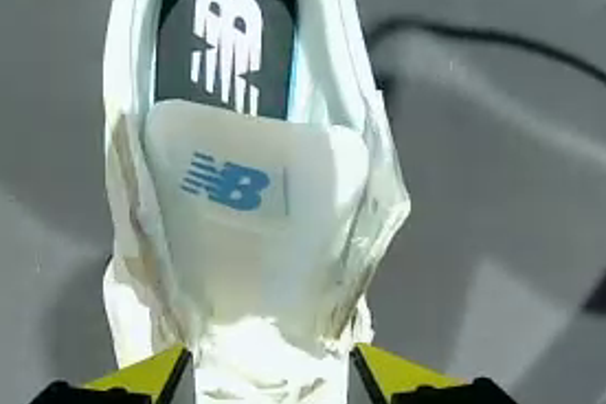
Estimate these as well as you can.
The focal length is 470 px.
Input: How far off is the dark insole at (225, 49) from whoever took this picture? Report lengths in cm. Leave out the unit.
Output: 18.5
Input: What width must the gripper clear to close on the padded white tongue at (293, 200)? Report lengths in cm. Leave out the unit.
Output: 5.3
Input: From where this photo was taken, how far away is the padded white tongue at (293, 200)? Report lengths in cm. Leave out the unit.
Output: 13.0
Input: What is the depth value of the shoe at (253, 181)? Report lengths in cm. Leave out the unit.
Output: 13.0
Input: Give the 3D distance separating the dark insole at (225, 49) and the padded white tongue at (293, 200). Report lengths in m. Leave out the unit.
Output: 0.084
